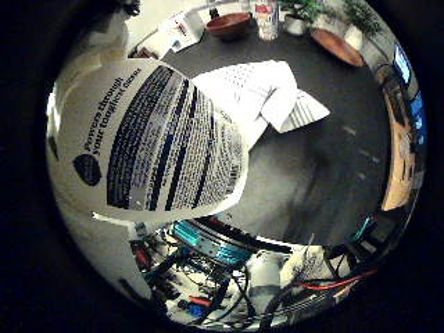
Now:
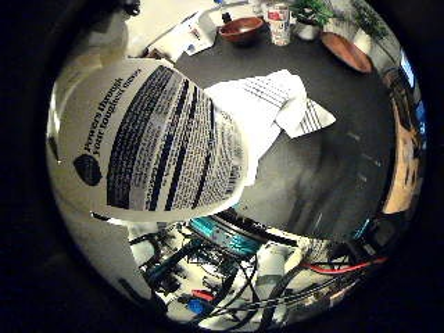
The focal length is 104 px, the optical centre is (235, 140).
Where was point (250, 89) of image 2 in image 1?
[233, 79]
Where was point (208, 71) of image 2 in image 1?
[193, 66]
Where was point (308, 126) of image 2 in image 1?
[299, 119]
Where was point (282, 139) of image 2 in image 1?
[269, 134]
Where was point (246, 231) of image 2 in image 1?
[234, 239]
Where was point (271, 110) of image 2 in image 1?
[257, 101]
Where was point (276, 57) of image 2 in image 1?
[264, 51]
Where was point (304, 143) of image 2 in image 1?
[295, 139]
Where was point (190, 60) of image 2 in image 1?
[176, 56]
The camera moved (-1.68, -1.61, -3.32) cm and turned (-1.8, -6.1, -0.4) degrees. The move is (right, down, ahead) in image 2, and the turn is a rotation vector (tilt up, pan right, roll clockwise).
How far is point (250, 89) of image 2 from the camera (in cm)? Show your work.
Same point in image 1: (233, 79)
Lens distortion: too large to triangulate
Depth by eye: about 23.5 cm
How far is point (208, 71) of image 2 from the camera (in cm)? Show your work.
Same point in image 1: (193, 66)
Lens distortion: too large to triangulate
Depth by eye: about 38.5 cm
